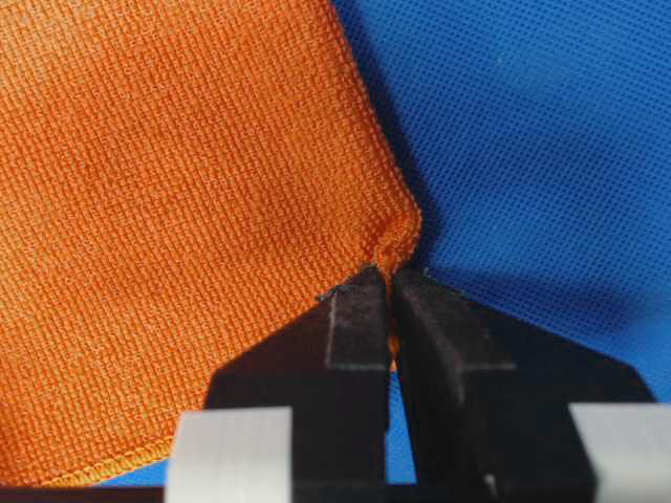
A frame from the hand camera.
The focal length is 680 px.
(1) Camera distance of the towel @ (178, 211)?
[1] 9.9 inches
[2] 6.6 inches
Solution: 2
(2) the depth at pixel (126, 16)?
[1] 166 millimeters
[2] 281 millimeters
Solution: 1
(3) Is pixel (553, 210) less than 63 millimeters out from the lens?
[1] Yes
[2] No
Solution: 2
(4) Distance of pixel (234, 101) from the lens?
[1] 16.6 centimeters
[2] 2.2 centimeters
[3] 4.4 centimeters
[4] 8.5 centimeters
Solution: 1
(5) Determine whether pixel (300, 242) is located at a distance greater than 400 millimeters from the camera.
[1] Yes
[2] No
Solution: 2
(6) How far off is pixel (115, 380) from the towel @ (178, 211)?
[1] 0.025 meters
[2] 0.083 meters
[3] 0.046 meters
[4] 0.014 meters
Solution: 3
